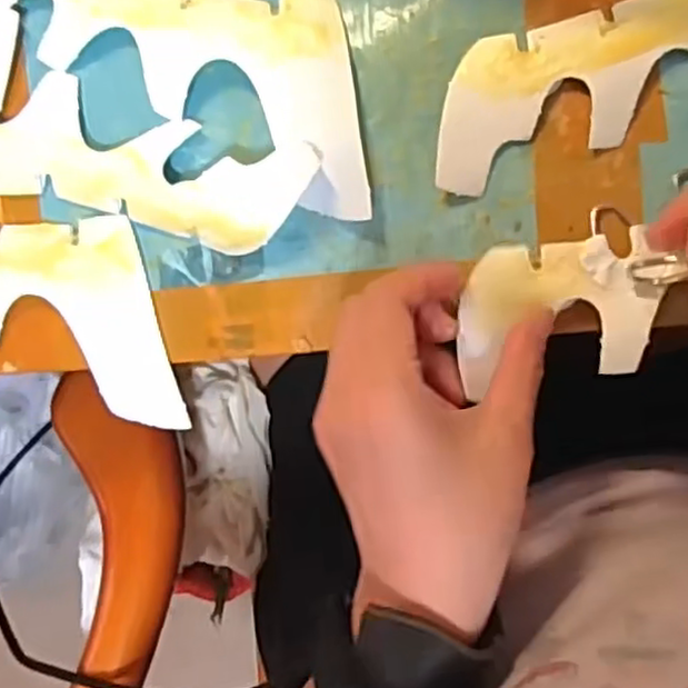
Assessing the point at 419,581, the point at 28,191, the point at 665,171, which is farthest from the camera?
the point at 28,191

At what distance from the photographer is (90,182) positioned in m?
0.333

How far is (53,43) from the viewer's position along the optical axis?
332 millimetres

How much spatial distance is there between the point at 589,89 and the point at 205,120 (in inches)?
6.37

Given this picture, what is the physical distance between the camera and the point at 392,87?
307 millimetres

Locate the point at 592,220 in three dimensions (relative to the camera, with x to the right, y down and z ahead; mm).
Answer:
(102, -51, 300)

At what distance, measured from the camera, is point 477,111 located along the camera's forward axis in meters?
0.298

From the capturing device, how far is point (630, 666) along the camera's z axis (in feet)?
0.821

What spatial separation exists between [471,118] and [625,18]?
72 millimetres

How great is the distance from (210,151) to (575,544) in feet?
0.800

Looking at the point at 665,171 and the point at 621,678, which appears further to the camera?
the point at 665,171

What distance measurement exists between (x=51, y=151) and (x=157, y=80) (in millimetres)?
58

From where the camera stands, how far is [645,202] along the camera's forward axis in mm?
297

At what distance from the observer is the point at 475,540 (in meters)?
0.267

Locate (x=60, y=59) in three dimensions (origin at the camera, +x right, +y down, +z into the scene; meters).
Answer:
(-0.124, -0.127, 0.334)

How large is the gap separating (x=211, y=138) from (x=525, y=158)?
5.31 inches

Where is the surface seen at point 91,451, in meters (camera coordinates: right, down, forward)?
(-0.139, 0.058, 0.439)

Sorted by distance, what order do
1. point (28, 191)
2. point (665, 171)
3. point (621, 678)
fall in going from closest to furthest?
1. point (621, 678)
2. point (665, 171)
3. point (28, 191)

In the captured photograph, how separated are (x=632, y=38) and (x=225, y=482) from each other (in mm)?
397

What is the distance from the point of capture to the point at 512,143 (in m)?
0.302

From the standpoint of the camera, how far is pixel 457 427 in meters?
0.267

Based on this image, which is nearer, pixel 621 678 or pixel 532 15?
pixel 621 678
